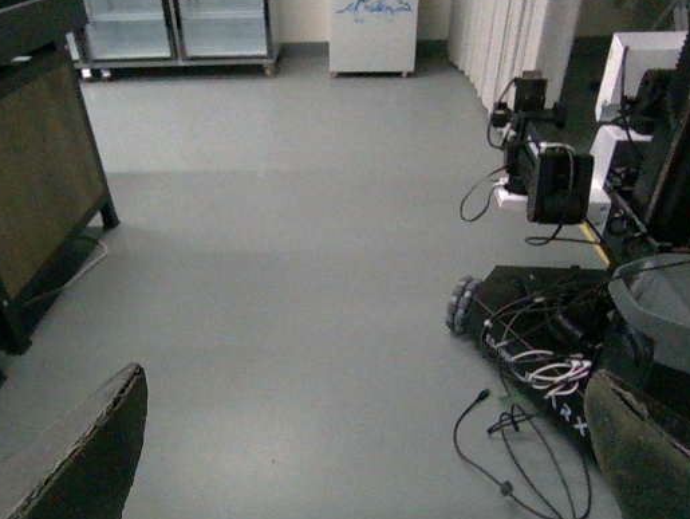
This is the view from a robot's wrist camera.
Find the depth of the spot at (20, 486).
[A] 34 mm [B] 66 mm
-> B
Estimate the camera's range to the spot at (520, 154).
[A] 725 mm [B] 504 mm [C] 351 mm [D] 1043 mm
-> D
Estimate the distance from the camera to the spot at (85, 435).
[A] 76 mm [B] 36 mm
-> A
Quick one: depth of the spot at (528, 83)?
[A] 1755 mm [B] 1079 mm
-> B
From the camera, how far is the spot at (496, 478)?
[A] 1858 mm [B] 927 mm
-> B
